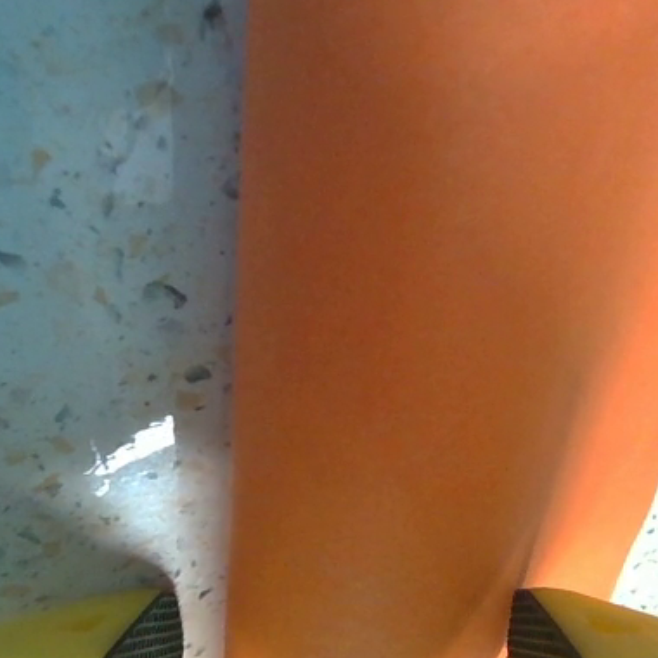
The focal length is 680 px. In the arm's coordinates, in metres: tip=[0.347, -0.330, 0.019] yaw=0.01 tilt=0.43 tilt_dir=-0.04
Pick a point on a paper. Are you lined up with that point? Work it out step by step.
Paper: at (471, 300)
Going straight down, the gripper lands at: (338, 610)
Gap right in the image ≈ 0.017 m
Gap up in the image ≈ 0.043 m
Image right, in the arm's axes = (cos(yaw), sin(yaw)) = (cos(0.01), sin(0.01)) = (1.000, 0.010)
Image up, in the arm's axes = (-sin(yaw), cos(yaw)) = (-0.010, 1.000)
Move = gap right × image right + gap up × image up = 0.017 × (1.000, 0.010) + 0.043 × (-0.010, 1.000) = (0.017, 0.043) m
Target = tip + move = (0.347, -0.330) + (0.017, 0.043) = (0.364, -0.287) m
Distance to move = √(0.017² + 0.043²) = 0.046 m
Lined up (within 0.02 m)? 0.046 ≥ 0.02, so no
